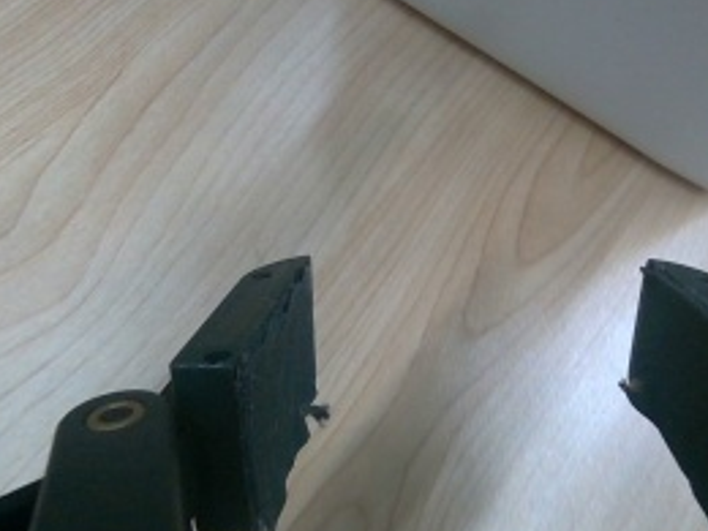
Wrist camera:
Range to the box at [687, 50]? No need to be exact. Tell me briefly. Depth: 6 inches.
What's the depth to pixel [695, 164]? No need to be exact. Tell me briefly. Looks like 7 inches.
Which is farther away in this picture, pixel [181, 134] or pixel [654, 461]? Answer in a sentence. Pixel [181, 134] is more distant.
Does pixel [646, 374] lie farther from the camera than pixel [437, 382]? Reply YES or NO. NO.
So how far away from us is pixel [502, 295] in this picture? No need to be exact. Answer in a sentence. Pixel [502, 295] sits about 7 inches away.
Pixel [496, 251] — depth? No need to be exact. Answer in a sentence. That's 7 inches.
